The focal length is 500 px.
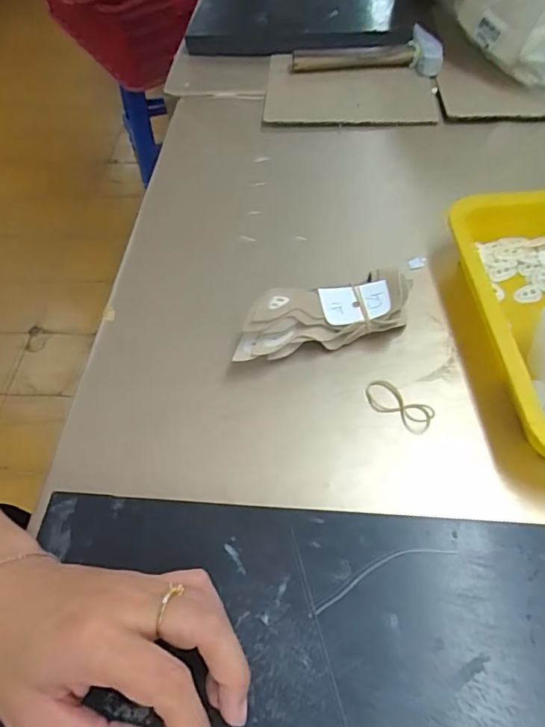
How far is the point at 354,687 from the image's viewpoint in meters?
0.251

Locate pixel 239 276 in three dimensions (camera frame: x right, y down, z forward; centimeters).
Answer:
(-3.1, -8.0, 46.4)

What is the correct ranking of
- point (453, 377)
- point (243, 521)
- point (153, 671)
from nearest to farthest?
point (153, 671) < point (243, 521) < point (453, 377)

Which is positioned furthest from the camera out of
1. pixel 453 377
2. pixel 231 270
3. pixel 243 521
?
pixel 231 270

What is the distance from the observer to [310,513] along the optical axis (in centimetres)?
30.2

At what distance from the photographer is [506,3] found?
1.854ft

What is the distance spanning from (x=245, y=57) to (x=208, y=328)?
457mm

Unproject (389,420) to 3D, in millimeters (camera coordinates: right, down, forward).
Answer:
(84, 41, 361)

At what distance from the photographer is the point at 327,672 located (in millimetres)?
255

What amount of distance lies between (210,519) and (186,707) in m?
0.112

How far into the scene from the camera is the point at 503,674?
0.819 ft

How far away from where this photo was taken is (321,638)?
0.866 ft

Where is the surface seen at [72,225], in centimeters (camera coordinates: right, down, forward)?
(-63.5, -43.9, 159.6)

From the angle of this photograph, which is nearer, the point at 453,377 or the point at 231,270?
the point at 453,377

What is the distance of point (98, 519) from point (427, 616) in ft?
0.642

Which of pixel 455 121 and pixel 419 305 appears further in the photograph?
pixel 455 121

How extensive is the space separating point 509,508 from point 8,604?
0.936ft

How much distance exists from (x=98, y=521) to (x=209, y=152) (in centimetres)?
42.5

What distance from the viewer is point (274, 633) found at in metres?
0.267

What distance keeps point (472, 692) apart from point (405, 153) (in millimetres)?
492

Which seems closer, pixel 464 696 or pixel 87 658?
pixel 87 658

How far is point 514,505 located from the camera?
12.64 inches

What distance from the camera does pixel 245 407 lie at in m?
0.371
